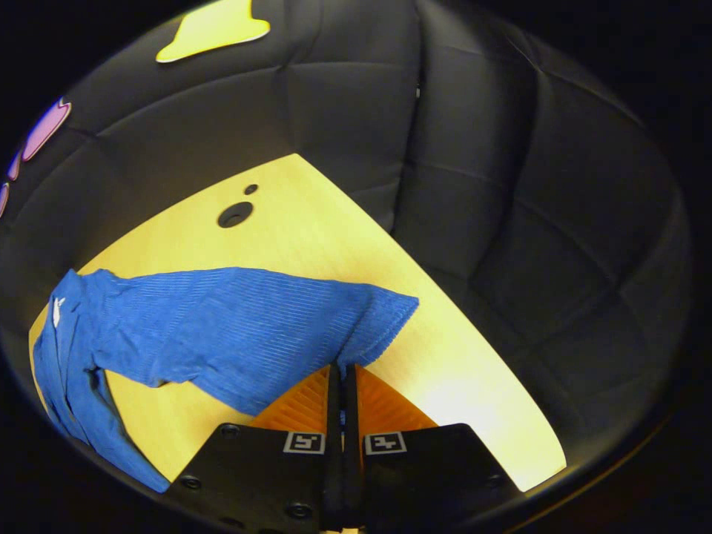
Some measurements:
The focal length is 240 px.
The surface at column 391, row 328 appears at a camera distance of 16.4 centimetres.
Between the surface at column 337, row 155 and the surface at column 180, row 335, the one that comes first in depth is the surface at column 180, row 335.
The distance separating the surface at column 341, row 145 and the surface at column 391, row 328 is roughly 43.9 centimetres.
